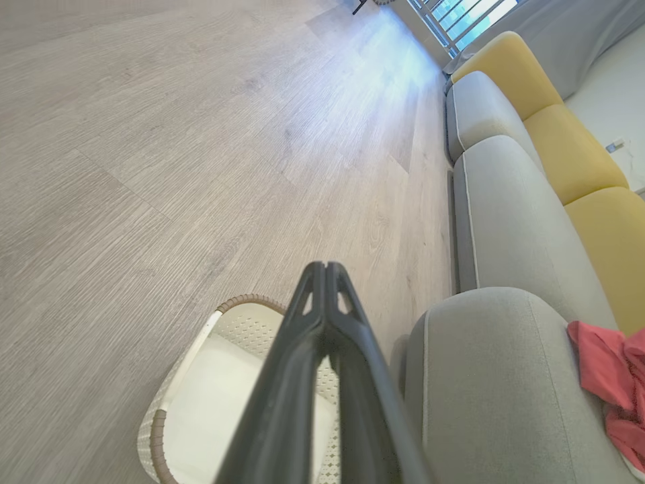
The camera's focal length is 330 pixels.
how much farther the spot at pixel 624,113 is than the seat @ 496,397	1700mm.
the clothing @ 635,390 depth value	472mm.
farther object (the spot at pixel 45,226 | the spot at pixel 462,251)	The spot at pixel 462,251.
